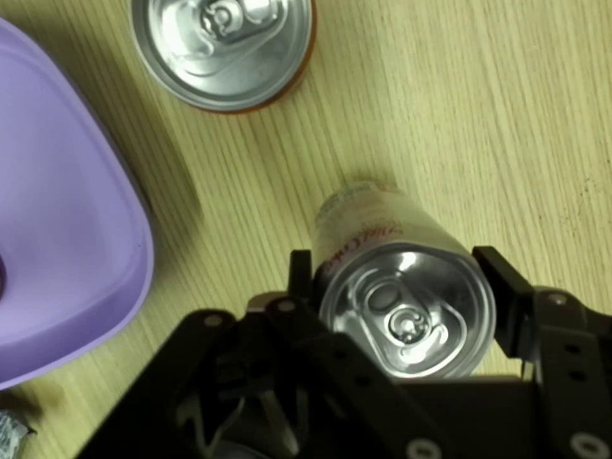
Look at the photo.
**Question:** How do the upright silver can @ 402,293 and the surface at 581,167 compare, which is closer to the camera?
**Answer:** upright silver can @ 402,293

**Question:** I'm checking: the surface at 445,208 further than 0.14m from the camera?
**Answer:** yes

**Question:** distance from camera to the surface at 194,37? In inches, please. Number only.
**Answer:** 5.5

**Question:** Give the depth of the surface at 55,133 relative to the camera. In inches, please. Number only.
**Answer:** 9.6

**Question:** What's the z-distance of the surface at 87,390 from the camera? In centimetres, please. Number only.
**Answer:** 29.4

